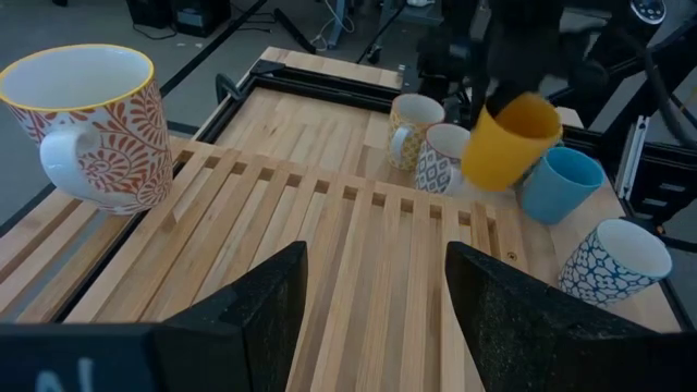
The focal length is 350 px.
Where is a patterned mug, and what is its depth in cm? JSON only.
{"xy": [93, 125], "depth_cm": 20.9}
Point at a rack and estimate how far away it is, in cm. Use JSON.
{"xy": [328, 240], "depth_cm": 28.8}
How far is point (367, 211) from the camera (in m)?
0.31
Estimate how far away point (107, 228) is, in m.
0.27
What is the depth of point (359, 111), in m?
0.72
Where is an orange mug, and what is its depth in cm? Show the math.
Location: (511, 139)
Edges: (479, 113), (532, 164)
Size in the image = √((532 - 479)² + (164 - 113)²) = 74 px
Actual size ≈ 8.4 cm
Distance from the camera = focal length × actual size / size in the image = 350 × 8.4 / 74 = 39.7 cm
